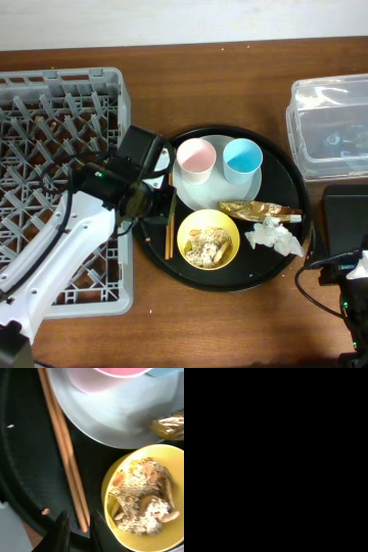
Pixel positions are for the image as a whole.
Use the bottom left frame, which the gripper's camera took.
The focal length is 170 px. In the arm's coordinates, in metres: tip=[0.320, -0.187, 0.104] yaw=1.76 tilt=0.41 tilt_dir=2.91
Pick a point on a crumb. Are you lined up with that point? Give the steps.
Crumb: at (45, 511)
Where the gripper would land: (64, 479)
Offset right in the picture ≈ -0.023 m
Offset up in the picture ≈ -0.038 m
Picture right, in the arm's axes = (cos(yaw), sin(yaw)) = (cos(1.76), sin(1.76)) = (-0.188, 0.982)
Picture up, in the arm's axes = (-sin(yaw), cos(yaw)) = (-0.982, -0.188)
Move = offset right × picture right + offset up × picture up = -0.023 × (-0.188, 0.982) + (-0.038) × (-0.982, -0.188) = (0.042, -0.015) m
New position = tip + move = (0.320, -0.187) + (0.042, -0.015) = (0.362, -0.202) m
Length of the move = √(0.042² + (-0.015)²) = 0.045 m
Lined up (within 0.02 m)? 0.045 ≥ 0.02, so no
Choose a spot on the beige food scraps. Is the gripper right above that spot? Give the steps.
Beige food scraps: at (142, 501)
Where the gripper would land: (64, 479)
Offset right in the picture ≈ 0.097 m
Offset up in the picture ≈ -0.027 m
Picture right, in the arm's axes = (cos(yaw), sin(yaw)) = (cos(1.76), sin(1.76)) = (-0.188, 0.982)
Picture up, in the arm's axes = (-sin(yaw), cos(yaw)) = (-0.982, -0.188)
Move = offset right × picture right + offset up × picture up = 0.097 × (-0.188, 0.982) + (-0.027) × (-0.982, -0.188) = (0.008, 0.100) m
New position = tip + move = (0.320, -0.187) + (0.008, 0.100) = (0.328, -0.087) m
Length of the move = √(0.008² + 0.100²) = 0.100 m
Lined up (within 0.02 m)? 0.100 ≥ 0.02, so no
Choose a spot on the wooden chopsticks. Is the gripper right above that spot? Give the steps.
Wooden chopsticks: at (63, 444)
Where the gripper would land: (64, 479)
Offset right in the picture ≈ -0.002 m
Offset up in the picture ≈ 0.043 m
Picture right, in the arm's axes = (cos(yaw), sin(yaw)) = (cos(1.76), sin(1.76)) = (-0.188, 0.982)
Picture up, in the arm's axes = (-sin(yaw), cos(yaw)) = (-0.982, -0.188)
Move = offset right × picture right + offset up × picture up = -0.002 × (-0.188, 0.982) + 0.043 × (-0.982, -0.188) = (-0.042, -0.010) m
New position = tip + move = (0.320, -0.187) + (-0.042, -0.010) = (0.278, -0.197) m
Length of the move = √((-0.042)² + (-0.010)²) = 0.043 m
Lined up (within 0.02 m)? 0.043 ≥ 0.02, so no
